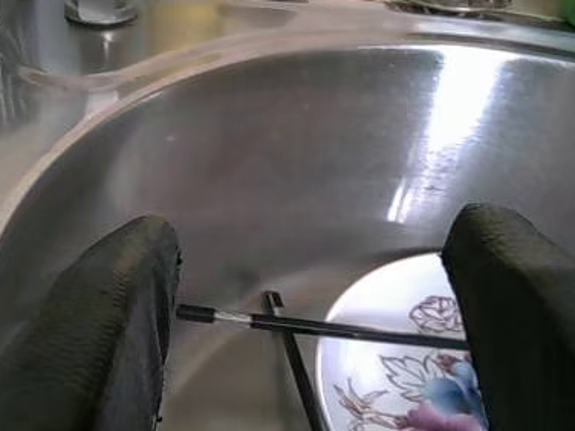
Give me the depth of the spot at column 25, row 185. Approx. 20 centimetres.
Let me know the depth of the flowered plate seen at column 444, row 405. Approx. 32 centimetres.
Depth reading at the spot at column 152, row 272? Approx. 8 centimetres.
